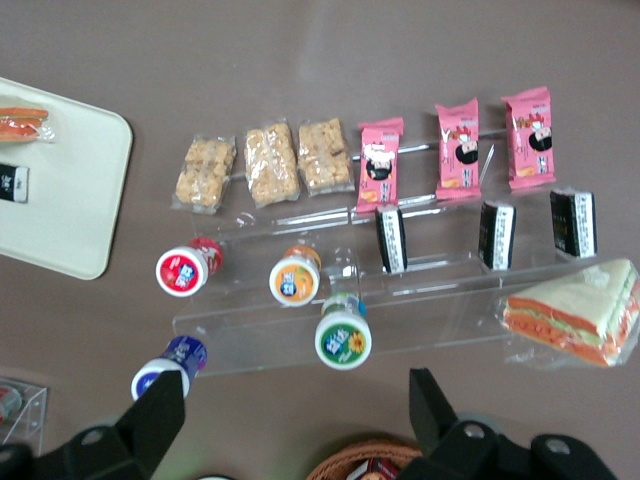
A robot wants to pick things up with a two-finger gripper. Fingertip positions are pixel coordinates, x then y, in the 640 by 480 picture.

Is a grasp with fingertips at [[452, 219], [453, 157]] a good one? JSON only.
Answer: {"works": false, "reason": "finger_hits_object"}

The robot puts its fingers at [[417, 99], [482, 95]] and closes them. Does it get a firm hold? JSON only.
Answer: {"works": false, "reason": "slips"}

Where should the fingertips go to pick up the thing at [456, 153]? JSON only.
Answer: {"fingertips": [[420, 156], [484, 153]]}

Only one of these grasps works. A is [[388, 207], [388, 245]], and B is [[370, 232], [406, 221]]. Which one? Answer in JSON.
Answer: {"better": "B", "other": "finger_hits_object"}

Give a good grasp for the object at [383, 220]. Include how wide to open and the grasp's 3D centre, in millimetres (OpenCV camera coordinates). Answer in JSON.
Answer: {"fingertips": [[369, 240], [410, 234]], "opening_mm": 50, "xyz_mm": [80, -4, 468]}

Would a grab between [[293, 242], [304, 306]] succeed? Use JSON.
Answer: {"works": true}

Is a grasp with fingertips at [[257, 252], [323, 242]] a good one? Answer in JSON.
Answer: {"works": false, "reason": "slips"}

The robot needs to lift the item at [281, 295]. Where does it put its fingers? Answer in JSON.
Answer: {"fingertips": [[267, 262], [326, 288]]}

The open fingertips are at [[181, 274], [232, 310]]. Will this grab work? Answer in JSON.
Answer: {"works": false, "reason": "finger_hits_object"}

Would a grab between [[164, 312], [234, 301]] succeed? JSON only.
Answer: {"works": false, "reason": "misses"}

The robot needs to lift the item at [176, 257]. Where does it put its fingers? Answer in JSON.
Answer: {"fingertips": [[172, 240], [208, 292]]}

